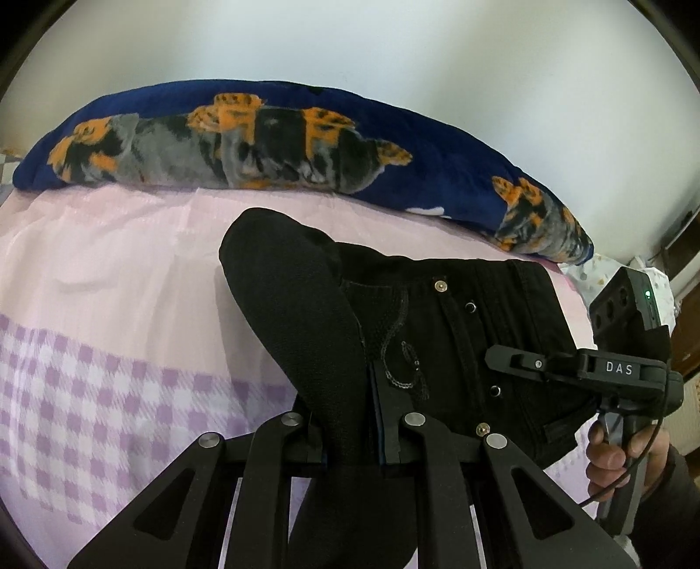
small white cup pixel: no small white cup in this image
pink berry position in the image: no pink berry visible
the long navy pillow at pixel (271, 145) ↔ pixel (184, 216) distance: 0.107m
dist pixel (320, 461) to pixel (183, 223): 0.229m
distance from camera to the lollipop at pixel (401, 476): not in the image
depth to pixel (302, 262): 0.130m
